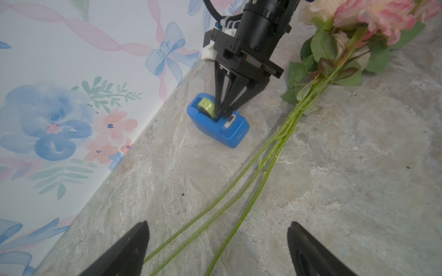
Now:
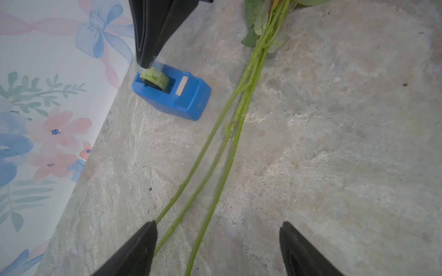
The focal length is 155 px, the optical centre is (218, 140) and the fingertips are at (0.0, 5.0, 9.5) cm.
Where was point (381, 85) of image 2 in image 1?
[389, 162]
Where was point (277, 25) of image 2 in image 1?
[314, 96]
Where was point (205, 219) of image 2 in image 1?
[229, 232]
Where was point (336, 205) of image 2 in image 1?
[342, 247]
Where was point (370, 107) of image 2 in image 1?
[378, 177]
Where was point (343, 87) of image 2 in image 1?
[359, 155]
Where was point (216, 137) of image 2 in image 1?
[250, 167]
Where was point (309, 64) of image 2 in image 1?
[334, 130]
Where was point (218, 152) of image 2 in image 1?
[249, 180]
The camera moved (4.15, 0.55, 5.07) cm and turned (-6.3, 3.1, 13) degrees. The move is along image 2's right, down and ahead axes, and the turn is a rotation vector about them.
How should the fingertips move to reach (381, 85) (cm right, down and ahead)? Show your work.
Same point in image 1: (389, 162)
Lens distortion: small, but non-square pixels can throw off triangulation
Estimated depth: about 13.4 cm
Right of the camera: about 14.2 cm
Down from the camera: about -4.5 cm
From the fingertips = (right, down, depth) - fingertips = (14.2, -4.5, 13.4) - (0.0, 5.0, 9.5) = (14.2, -9.5, 3.9) cm
Between the fingers? no
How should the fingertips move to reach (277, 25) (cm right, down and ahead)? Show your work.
Same point in image 1: (314, 96)
Lens distortion: small, but non-square pixels can throw off triangulation
Estimated depth: about 16.6 cm
Right of the camera: about 6.3 cm
Down from the camera: about -11.6 cm
From the fingertips = (right, down, depth) - fingertips = (6.3, -11.6, 16.6) - (0.0, 5.0, 9.5) = (6.3, -16.6, 7.1) cm
Between the fingers? no
